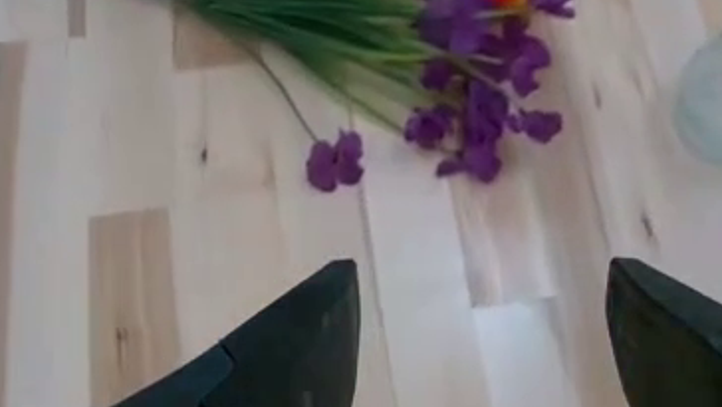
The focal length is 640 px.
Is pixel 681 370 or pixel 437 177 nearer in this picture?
pixel 681 370

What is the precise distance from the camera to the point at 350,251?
0.32m

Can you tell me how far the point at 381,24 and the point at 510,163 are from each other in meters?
0.10

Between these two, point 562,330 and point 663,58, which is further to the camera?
point 663,58

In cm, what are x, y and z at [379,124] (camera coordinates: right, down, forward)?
(1.1, -4.2, 34.1)

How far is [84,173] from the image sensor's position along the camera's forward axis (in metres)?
0.33

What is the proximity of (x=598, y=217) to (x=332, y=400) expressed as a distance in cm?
27.4

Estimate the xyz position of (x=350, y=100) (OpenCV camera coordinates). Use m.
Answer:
(-0.005, -0.055, 0.343)

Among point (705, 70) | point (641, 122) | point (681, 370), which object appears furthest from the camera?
point (641, 122)

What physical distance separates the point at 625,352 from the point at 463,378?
22.0 cm

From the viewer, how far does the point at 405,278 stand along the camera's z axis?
31.8 cm

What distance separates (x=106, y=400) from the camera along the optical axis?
0.30m

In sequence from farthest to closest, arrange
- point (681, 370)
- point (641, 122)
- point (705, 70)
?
point (641, 122)
point (705, 70)
point (681, 370)

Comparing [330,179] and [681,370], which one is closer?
[681,370]

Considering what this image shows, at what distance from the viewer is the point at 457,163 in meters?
0.33

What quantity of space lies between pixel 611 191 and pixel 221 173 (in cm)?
20.4

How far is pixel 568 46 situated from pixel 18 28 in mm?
298

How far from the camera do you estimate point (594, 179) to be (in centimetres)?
33.5

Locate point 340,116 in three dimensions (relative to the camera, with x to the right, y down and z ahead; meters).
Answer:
(-0.010, -0.046, 0.341)

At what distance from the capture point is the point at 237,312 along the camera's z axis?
312mm

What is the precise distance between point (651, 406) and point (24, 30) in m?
0.36

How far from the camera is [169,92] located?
0.34 metres

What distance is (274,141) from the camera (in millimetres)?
336
